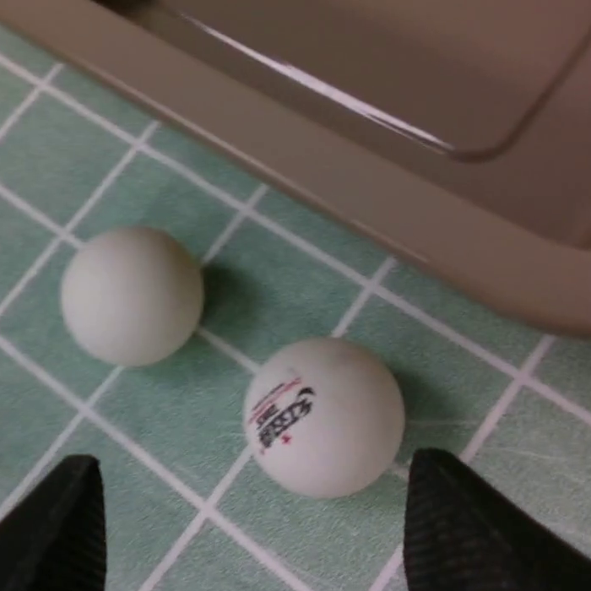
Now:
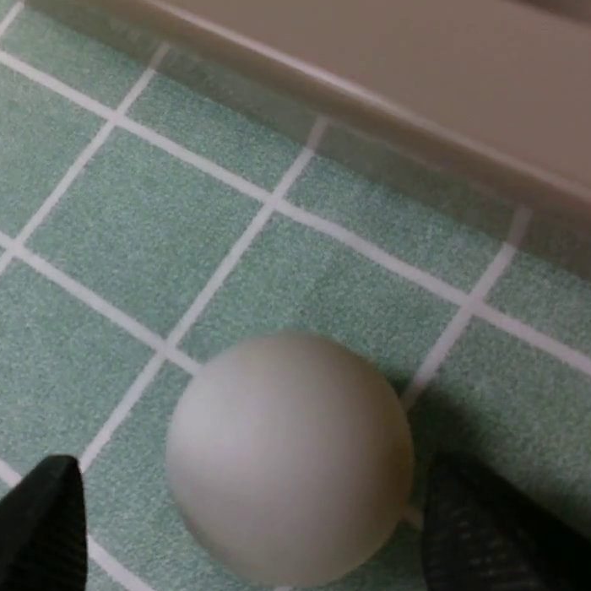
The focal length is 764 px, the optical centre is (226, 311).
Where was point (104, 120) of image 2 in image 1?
[34, 86]
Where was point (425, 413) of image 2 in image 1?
[210, 271]
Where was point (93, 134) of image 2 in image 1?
[26, 95]
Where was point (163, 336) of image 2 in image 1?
[62, 225]
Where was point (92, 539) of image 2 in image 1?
[8, 343]
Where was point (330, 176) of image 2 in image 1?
[173, 129]
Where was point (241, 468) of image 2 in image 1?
[79, 275]
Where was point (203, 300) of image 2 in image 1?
[88, 204]
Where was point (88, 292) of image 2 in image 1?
[16, 197]
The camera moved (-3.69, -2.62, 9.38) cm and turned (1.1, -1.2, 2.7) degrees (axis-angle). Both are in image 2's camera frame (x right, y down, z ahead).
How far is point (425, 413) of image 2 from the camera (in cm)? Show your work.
Same point in image 1: (210, 271)
Lens distortion: small
Corrected for the turn = (210, 271) rotated by (-1.1, 1.2, -2.7) degrees = (224, 286)
Shift in x = 224 − 425 = -201 px
Pixels from centre = 224 − 226 = -2 px
Depth = (focal length × move right − pixels from centre × move ahead) ÷ shift = (764 × (-3.69) − (-2) × 9.38) ÷ (-201) = (-2819.16 − (-18.76)) ÷ (-201) = -2800.4 ÷ (-201) = 13.9 cm
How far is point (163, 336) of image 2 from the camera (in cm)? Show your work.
Same point in image 1: (62, 225)
Lens distortion: small
Corrected for the turn = (62, 225) rotated by (-1.1, 1.2, -2.7) degrees = (75, 248)
Shift in x = 75 − 163 = -88 px
Pixels from centre = 75 − 226 = -151 px
Depth = (focal length × move right − pixels from centre × move ahead) ÷ shift = (764 × (-3.69) − (-151) × 9.38) ÷ (-88) = (-2819.16 − (-1416.38)) ÷ (-88) = -1402.78 ÷ (-88) = 15.9 cm
